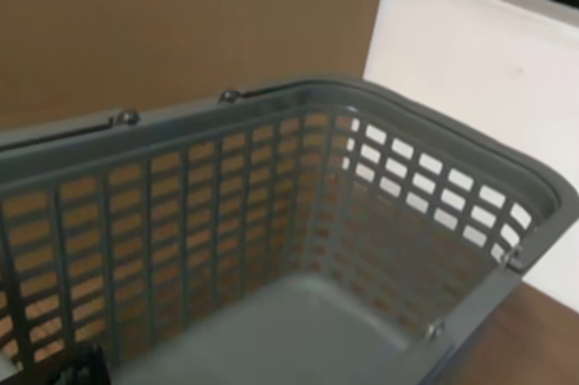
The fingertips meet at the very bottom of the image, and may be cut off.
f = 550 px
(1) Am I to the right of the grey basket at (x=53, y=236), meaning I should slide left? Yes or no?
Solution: yes
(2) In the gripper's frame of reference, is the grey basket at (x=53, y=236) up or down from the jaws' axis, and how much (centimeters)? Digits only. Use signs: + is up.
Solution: -13
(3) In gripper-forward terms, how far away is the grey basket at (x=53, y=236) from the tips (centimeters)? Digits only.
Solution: 26
